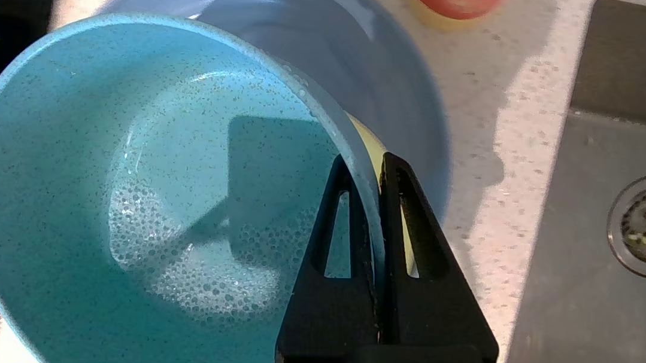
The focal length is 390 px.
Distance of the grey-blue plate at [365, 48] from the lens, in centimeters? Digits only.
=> 21.2
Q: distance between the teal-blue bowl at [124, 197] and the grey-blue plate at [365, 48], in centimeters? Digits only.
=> 14.1
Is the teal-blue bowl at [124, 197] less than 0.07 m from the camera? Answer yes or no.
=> no
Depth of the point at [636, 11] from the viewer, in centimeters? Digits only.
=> 22.8
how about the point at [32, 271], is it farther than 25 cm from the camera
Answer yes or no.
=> no
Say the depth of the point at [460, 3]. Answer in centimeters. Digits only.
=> 19.0
